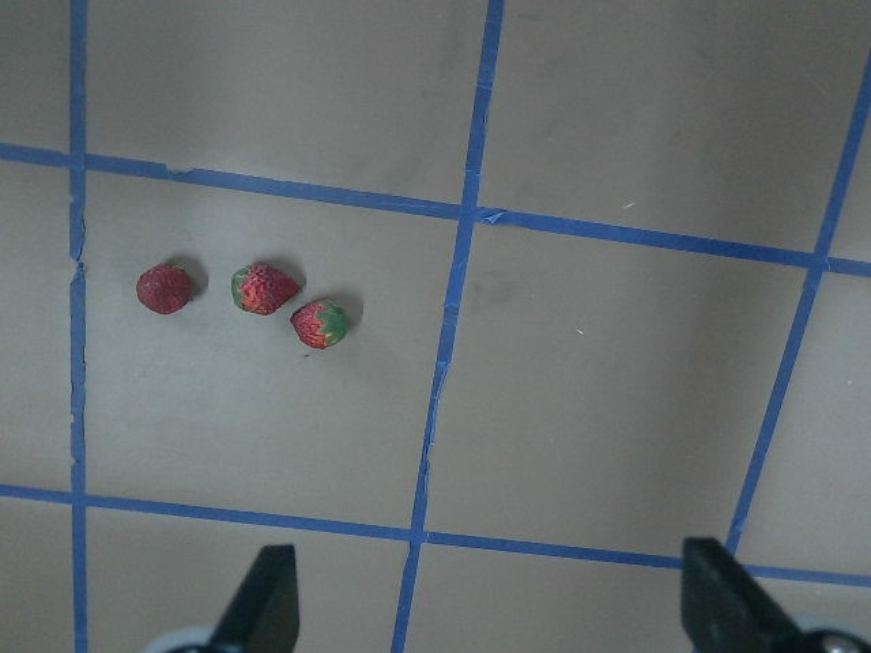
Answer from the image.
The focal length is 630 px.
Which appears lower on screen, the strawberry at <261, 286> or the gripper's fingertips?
The gripper's fingertips.
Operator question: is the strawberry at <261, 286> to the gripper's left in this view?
Yes.
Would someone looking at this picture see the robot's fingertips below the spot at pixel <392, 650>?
No.
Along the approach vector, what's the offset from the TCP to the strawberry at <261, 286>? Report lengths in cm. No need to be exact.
23
